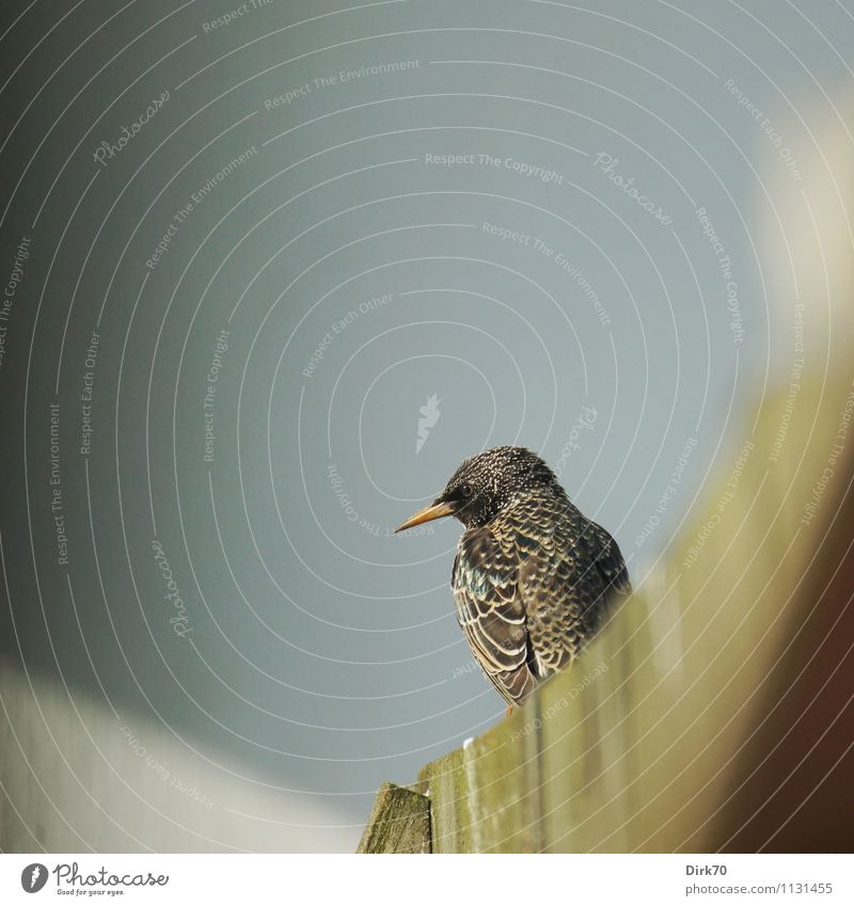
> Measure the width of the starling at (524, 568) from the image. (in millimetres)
84 millimetres
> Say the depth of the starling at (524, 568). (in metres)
0.762 metres
